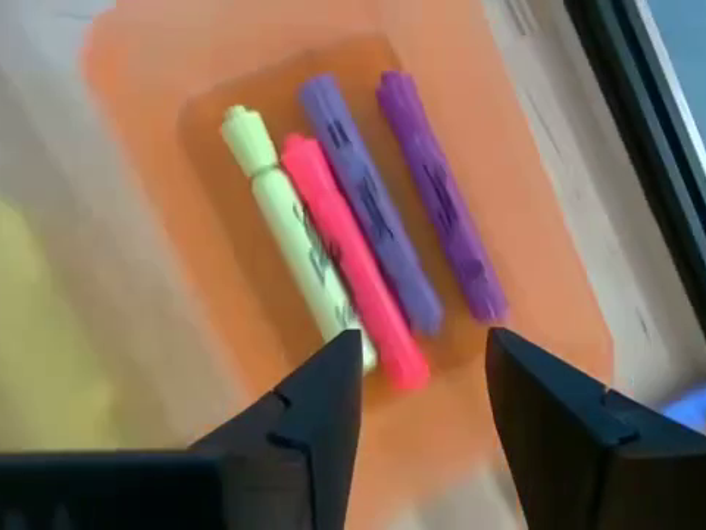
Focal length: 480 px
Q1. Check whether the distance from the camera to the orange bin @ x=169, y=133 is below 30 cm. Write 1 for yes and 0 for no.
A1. 1

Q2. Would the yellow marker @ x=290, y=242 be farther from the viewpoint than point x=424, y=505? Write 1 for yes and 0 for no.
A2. 0

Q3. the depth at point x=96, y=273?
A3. 20.9 cm

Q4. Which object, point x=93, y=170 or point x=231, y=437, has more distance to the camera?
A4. point x=93, y=170

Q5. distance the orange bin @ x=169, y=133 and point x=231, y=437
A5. 18.0 cm

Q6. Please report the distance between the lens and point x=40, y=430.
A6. 20.8 cm

